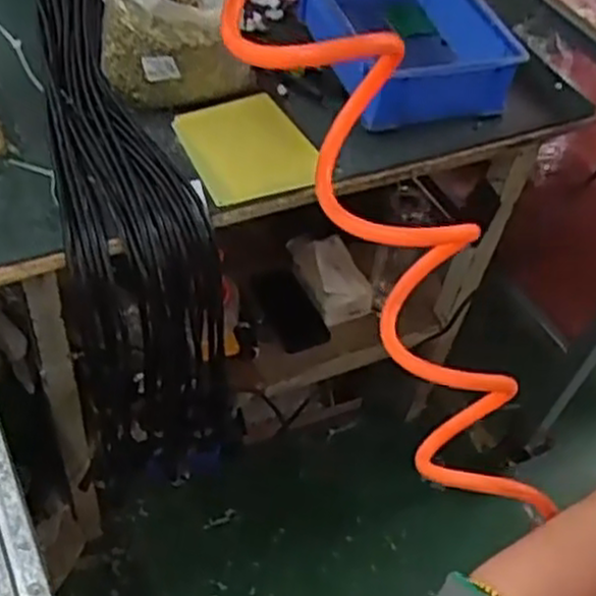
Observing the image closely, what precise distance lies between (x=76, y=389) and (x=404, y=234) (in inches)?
29.79

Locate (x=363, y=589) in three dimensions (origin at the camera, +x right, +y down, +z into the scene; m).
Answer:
(0.116, 0.518, 1.374)

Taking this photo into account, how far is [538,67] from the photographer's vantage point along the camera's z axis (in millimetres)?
1040

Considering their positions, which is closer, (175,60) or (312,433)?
(175,60)

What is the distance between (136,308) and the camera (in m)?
1.016

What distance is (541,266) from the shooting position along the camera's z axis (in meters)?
1.521

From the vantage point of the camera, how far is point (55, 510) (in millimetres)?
1212

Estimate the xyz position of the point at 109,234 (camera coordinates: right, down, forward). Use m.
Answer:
(-0.197, -0.065, 0.838)

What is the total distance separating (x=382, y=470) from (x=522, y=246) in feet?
1.650

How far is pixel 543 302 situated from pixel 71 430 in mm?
882

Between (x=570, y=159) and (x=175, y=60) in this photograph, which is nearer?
(x=175, y=60)

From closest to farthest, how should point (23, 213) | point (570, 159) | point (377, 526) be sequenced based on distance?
point (23, 213)
point (377, 526)
point (570, 159)

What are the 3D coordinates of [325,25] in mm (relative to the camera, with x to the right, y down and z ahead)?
(35, -350, 1074)

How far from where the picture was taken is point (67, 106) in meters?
0.930

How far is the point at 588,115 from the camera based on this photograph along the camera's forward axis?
3.535 feet

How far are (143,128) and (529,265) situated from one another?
86.0 cm

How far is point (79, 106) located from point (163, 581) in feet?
2.654

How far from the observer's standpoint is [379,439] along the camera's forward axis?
154.1cm

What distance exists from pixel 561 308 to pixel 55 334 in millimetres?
947

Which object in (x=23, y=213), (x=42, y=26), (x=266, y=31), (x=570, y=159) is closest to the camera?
(x=23, y=213)

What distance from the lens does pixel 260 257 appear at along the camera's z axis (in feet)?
4.256

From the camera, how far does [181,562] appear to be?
4.444 ft
